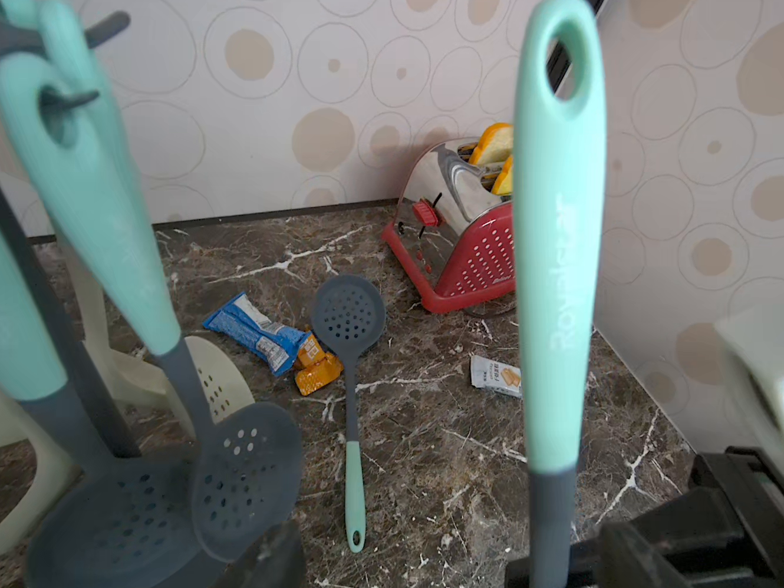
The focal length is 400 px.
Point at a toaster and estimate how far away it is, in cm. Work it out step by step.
Location: (446, 235)
Edge pixels: (422, 154), (479, 303)
Span in the image = √((479 - 422)² + (303 - 154)²) = 160 px
Actual span ≈ 23.6 cm
Distance = focal length · actual span / span in the image = 400 · 23.6 / 160 = 59.0 cm
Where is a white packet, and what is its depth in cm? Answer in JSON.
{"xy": [493, 375], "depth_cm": 59.6}
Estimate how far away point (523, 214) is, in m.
0.082
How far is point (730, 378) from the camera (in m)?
0.103
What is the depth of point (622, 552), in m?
0.083
